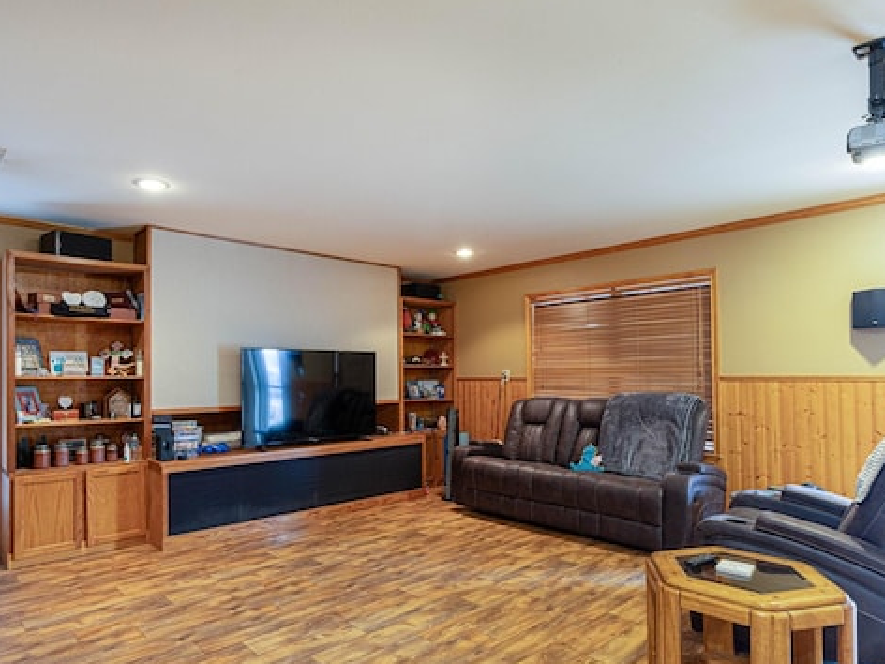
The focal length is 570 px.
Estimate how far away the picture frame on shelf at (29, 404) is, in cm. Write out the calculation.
Opposite edges: (31, 384), (31, 423)
Physical span ≈ 27.2 cm
Span in pixels = 423 - 384 = 39 px
Depth = focal length * physical span / span in pixels = 570 * 27.2 / 39 = 397.5 cm
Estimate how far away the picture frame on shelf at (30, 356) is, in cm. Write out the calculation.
Opposite edges: (30, 337), (30, 376)
Physical span ≈ 27.9 cm
Span in pixels = 376 - 337 = 39 px
Depth = focal length * physical span / span in pixels = 570 * 27.9 / 39 = 407.8 cm
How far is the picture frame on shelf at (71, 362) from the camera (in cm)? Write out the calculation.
Opposite edges: (48, 363), (89, 363)
Physical span ≈ 29.9 cm
Span in pixels = 89 - 48 = 41 px
Depth = focal length * physical span / span in pixels = 570 * 29.9 / 41 = 415.7 cm
